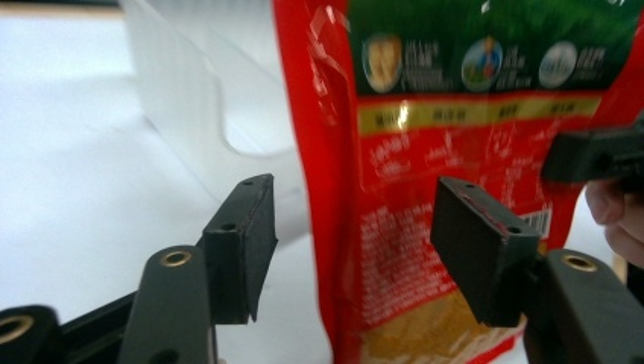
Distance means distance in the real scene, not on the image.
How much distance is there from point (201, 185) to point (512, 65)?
0.574ft

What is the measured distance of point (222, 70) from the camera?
0.812 feet

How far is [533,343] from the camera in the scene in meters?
0.067

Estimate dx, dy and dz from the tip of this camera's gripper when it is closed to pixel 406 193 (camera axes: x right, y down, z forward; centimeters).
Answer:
(2.1, -0.3, 0.6)

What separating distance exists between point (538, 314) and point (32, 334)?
0.089 metres

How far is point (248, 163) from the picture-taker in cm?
17.1

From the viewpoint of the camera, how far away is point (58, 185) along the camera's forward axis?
0.178 meters

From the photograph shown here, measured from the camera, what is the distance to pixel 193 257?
0.209 feet

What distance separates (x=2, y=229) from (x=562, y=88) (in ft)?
0.828

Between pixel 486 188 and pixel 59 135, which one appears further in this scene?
pixel 59 135

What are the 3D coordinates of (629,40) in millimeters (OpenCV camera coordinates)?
(117, -54, 125)

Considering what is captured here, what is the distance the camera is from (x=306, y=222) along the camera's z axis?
213 millimetres

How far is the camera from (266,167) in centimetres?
18.0

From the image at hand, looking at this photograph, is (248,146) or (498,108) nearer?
(498,108)

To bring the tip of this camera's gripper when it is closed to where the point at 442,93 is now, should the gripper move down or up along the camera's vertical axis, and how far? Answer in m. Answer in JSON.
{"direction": "up", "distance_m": 0.039}

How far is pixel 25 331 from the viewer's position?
0.050 m

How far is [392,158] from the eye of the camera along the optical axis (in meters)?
0.114

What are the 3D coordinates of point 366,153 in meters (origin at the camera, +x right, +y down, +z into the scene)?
(0.015, -0.009, 0.110)

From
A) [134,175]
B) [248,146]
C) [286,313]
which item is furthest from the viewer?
[248,146]

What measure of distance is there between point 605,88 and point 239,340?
189mm

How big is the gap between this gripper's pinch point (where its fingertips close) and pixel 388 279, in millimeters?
34

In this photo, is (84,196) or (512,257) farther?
(84,196)

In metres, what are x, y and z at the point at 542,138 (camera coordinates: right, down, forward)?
(0.093, -0.018, 0.138)

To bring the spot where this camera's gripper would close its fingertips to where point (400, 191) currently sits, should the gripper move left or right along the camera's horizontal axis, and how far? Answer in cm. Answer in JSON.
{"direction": "right", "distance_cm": 1.8}

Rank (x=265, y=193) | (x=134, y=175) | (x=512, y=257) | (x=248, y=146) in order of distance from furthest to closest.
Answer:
(x=248, y=146)
(x=134, y=175)
(x=265, y=193)
(x=512, y=257)

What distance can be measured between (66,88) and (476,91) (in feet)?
0.888

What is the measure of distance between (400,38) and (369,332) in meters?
0.105
